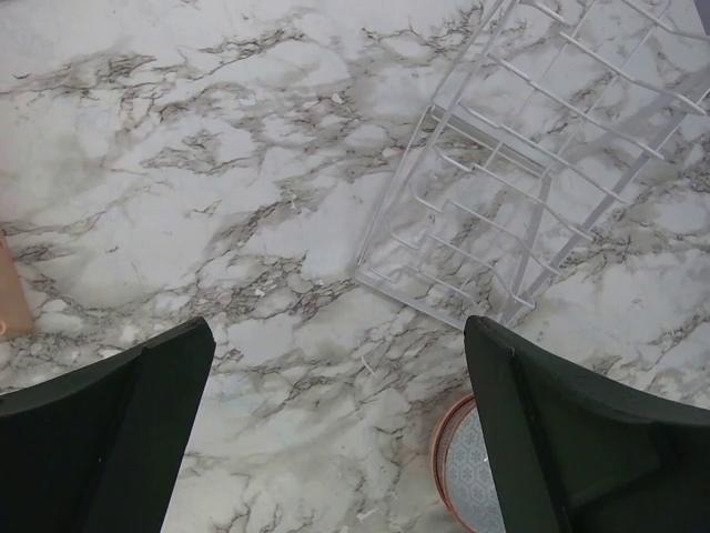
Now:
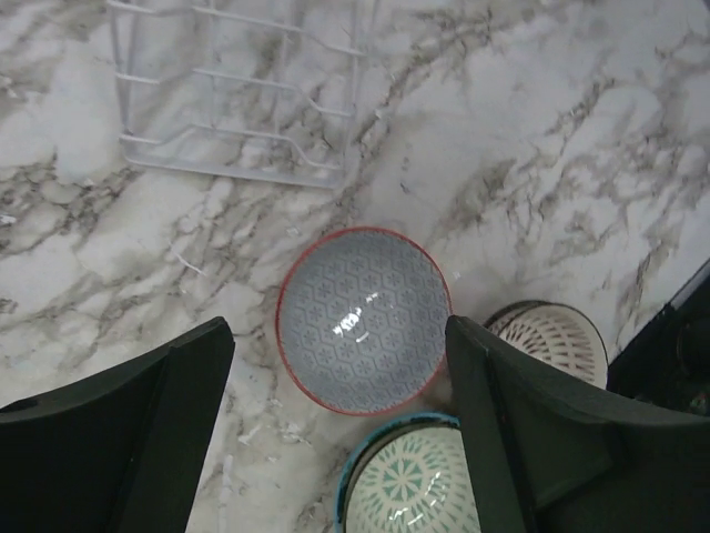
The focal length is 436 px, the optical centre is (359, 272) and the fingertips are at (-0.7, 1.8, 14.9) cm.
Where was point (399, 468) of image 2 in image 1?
out of view
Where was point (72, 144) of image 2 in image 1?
[318, 252]
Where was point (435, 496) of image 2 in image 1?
out of view
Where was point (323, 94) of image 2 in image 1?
[496, 266]
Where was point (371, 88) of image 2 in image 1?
[531, 271]
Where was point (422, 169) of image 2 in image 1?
[550, 343]
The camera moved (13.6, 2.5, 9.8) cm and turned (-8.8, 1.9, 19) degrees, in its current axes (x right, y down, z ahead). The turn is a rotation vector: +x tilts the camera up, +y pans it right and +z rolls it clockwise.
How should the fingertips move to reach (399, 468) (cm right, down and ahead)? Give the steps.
Match in image 1: out of view, so can't triangulate
Estimated depth: about 33.2 cm
Right of the camera = (x - centre x) * depth / focal length = (399 - 359) * 33.2 / 436 = 3.0 cm
Down from the camera = (y - centre y) * depth / focal length = (468 - 272) * 33.2 / 436 = 14.9 cm
From the fingertips = (right, down, depth) - fingertips = (3.0, 14.9, 33.2) - (-0.7, 1.8, 14.9) = (3.7, 13.1, 18.3) cm
Would closing now pinch that exact spot? no
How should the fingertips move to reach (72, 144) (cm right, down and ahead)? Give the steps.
Match in image 1: (318, 252)
Lens distortion: small
Without the rotation = (318, 252) rotated by (8.8, -1.9, -19) degrees = (287, 202)
Parallax in x = 287 - 72 = 215 px
Pixels from centre = 287 - 359 = -72 px
Depth = (focal length * move right - pixels from centre * move ahead) / parallax = (436 * 13.6 - (-72) * 9.8) / 215 = (5929.6 - (-705.6)) / 215 = 6635.2 / 215 = 30.9 cm
Right of the camera: about -20.6 cm
Down from the camera: about -9.1 cm
From the fingertips = (right, down, depth) - fingertips = (-20.6, -9.1, 30.9) - (-0.7, 1.8, 14.9) = (-19.9, -10.9, 16.0) cm
Would closing now pinch that exact spot? no
